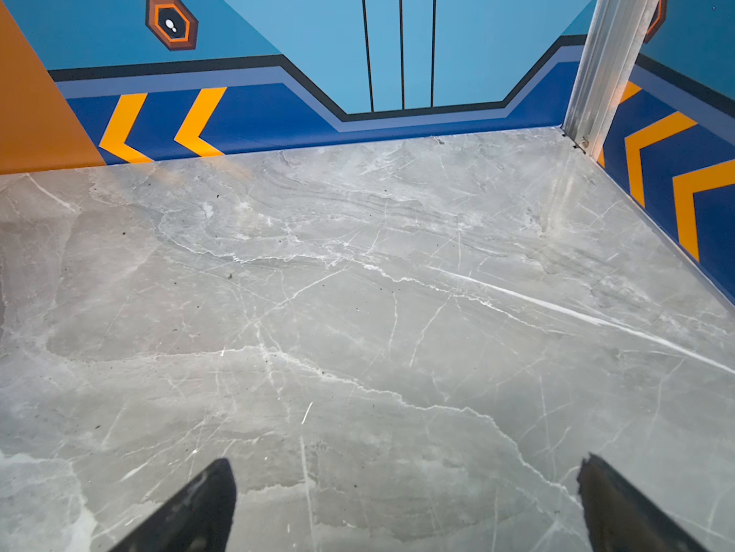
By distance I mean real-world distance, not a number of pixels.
I'd like to know the distance between the point at (168, 100) and the point at (426, 357).
38.9 cm

Which has more distance from the camera: the point at (241, 395) or the point at (680, 5)?
The point at (680, 5)

For this image, determine the depth of the point at (323, 287).
25.7 cm

Tell me the distance from the camera to the point at (315, 172).
36.3 cm

Which is nearer to us in this shot, the point at (133, 12) or the point at (426, 357)?
The point at (426, 357)

Tell me how far into the scene the point at (168, 100) sits, measured from the camera.
40.6 cm

